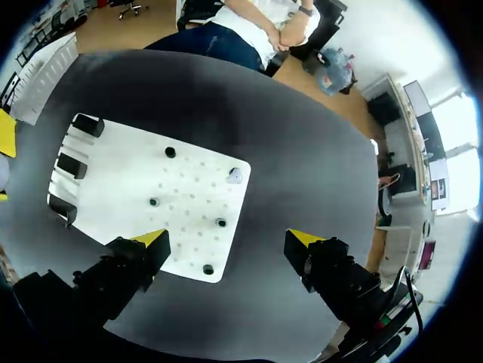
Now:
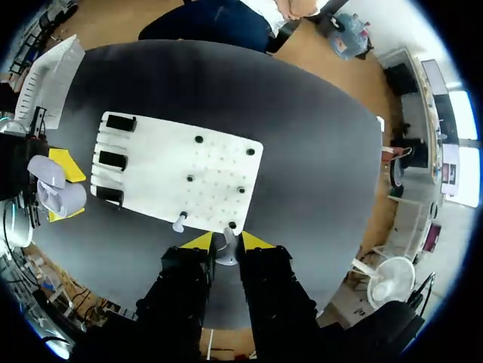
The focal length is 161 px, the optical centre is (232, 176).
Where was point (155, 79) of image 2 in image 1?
[135, 85]
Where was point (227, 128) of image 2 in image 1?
[207, 143]
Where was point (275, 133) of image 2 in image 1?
[264, 152]
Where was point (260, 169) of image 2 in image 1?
[247, 196]
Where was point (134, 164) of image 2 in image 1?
[93, 176]
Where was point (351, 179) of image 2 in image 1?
[351, 208]
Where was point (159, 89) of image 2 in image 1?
[137, 95]
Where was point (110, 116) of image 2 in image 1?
[79, 116]
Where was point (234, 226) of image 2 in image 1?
[210, 271]
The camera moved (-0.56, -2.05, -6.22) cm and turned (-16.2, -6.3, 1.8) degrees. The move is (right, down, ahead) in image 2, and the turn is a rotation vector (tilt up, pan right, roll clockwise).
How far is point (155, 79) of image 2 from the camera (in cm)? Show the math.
Match in image 1: (135, 85)
Lens distortion: too large to triangulate
Estimated depth ≈ 22.2 cm
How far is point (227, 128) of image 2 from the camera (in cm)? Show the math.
Match in image 1: (207, 143)
Lens distortion: small
Corrected for the turn = (207, 143) rotated by (16.2, 6.3, -1.8) degrees = (221, 93)
Disparity in y = 93 - 128 = -35 px
Pixels from centre = 93 - 176 = -83 px
Depth = (focal length * move down - pixels from centre * move ahead) / disparity = (161 * (-2.05) - (-83) * (-6.22)) / (-35) = (-330.05 - 516.26) / (-35) = -846.31 / (-35) = 24.2 cm
